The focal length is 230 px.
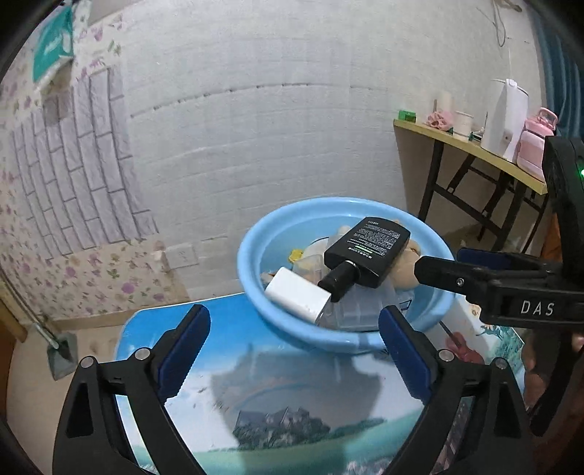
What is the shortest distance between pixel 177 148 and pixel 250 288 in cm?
56.2

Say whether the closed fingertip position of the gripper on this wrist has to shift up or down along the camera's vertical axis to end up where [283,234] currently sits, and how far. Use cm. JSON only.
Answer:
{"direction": "up", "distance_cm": 4.8}

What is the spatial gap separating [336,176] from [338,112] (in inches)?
8.86

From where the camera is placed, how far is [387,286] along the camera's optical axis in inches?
7.28

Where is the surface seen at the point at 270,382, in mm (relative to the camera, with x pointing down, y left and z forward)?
(146, 24, 204)

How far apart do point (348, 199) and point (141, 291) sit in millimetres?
917

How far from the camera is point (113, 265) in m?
0.68

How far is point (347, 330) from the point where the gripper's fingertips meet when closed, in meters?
0.07

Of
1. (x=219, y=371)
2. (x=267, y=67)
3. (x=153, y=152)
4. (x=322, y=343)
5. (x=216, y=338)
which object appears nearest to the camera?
(x=322, y=343)

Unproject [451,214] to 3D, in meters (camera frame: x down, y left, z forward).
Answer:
(-0.170, -0.897, 1.039)

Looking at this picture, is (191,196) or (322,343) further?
(191,196)

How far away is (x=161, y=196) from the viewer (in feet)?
2.00

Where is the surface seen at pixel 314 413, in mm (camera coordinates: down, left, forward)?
(165, -20, 173)

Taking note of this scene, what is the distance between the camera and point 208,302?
29.7 centimetres

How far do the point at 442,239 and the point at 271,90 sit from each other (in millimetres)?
1222

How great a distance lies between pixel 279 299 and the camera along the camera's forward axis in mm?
161

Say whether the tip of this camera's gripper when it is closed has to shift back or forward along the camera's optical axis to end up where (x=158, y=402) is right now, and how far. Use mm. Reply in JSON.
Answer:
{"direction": "back", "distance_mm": 86}

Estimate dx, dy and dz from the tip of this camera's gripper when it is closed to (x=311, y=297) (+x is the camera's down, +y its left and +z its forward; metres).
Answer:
(0.002, -0.013, 0.023)

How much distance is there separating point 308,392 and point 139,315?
0.27 meters

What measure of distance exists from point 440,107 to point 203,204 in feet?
3.19

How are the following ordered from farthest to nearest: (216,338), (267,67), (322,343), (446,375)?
(267,67), (216,338), (322,343), (446,375)

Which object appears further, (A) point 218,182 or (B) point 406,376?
(A) point 218,182

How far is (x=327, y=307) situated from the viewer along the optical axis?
15.9cm

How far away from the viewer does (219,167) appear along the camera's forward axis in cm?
61.8

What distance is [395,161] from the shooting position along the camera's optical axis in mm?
758

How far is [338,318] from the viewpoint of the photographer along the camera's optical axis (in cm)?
17.3
